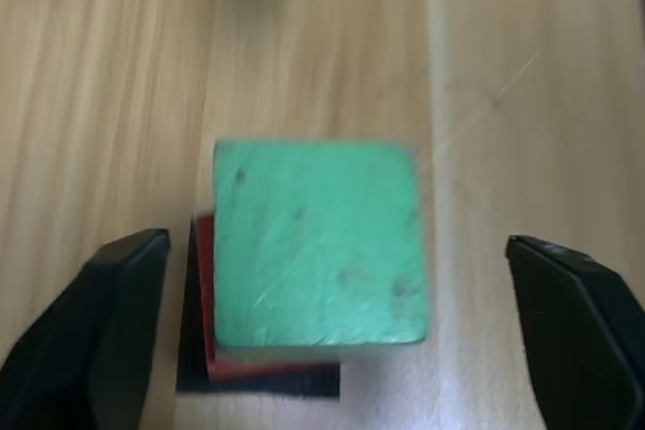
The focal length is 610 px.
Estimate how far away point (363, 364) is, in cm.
18.9
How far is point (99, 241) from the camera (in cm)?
19.2
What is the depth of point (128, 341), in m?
0.091
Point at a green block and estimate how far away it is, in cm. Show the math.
Position in the image: (321, 277)
Edge pixels: (216, 252), (425, 249)
Size in the image = √((425 − 216)² + (252 − 249)²) = 209 px
Actual size ≈ 4.1 cm
Distance = focal length × actual size ÷ size in the image = 610 × 4.1 ÷ 209 = 12.0 cm
